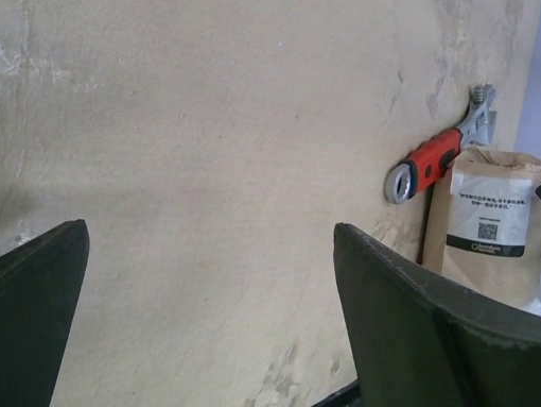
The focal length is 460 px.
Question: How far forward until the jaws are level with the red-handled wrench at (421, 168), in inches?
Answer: 6.6 in

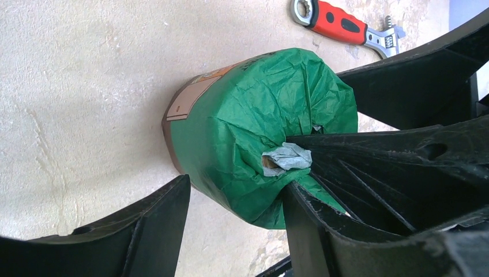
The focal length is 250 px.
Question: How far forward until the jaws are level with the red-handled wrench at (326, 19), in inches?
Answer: 8.8 in

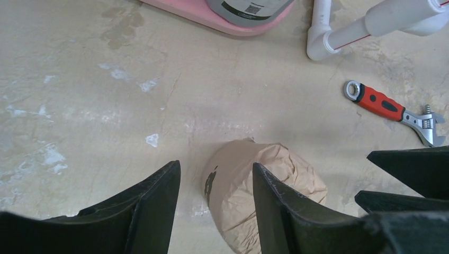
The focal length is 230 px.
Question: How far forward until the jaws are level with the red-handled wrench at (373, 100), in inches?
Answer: 8.6 in

